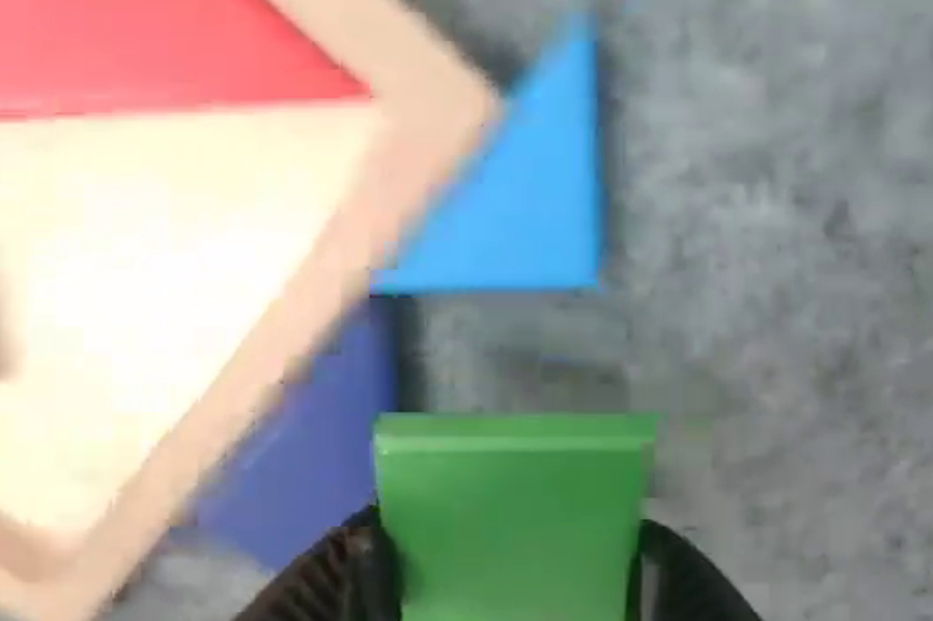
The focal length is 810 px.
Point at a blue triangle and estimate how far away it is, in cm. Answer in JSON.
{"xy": [521, 182], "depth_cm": 10.6}
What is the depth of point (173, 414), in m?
0.126
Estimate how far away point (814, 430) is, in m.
0.129
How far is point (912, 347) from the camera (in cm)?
12.3
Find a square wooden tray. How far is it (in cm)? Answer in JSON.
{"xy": [305, 334], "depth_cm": 11.4}
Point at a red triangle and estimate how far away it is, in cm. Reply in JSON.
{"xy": [140, 49], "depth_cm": 9.7}
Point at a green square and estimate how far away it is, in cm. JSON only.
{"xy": [509, 527], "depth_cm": 11.4}
